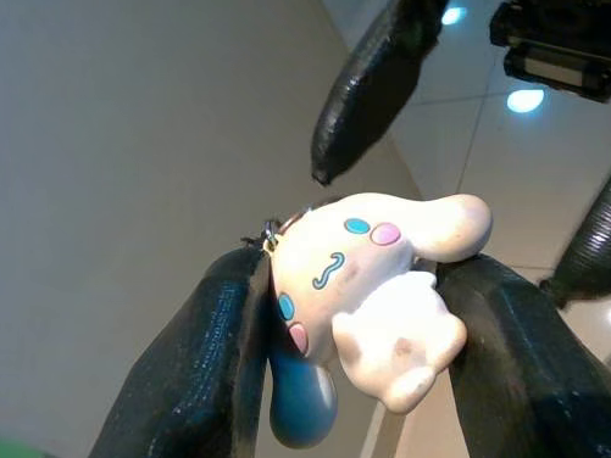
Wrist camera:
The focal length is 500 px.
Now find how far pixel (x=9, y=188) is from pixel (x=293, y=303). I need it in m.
0.387 m.
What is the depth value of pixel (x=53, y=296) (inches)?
16.6 in.
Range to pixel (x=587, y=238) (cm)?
10.0 cm.
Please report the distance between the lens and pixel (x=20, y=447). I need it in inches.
15.6 in.
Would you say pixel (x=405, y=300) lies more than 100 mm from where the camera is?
Nope.
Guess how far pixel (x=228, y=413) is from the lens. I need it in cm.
6.2 cm.
